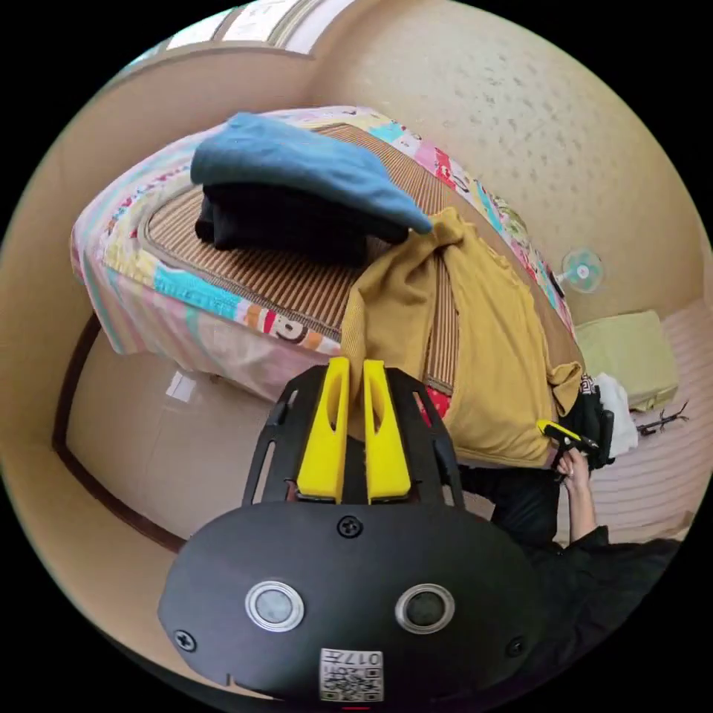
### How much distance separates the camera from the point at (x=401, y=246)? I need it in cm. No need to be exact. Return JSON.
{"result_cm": 24}

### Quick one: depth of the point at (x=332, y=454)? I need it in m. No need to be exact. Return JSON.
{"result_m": 0.07}

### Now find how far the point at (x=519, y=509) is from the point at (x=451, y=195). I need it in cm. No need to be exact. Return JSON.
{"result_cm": 99}

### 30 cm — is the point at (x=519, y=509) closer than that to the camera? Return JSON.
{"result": false}

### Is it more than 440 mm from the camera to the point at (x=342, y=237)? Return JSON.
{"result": false}

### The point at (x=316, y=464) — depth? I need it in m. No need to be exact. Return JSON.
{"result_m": 0.07}

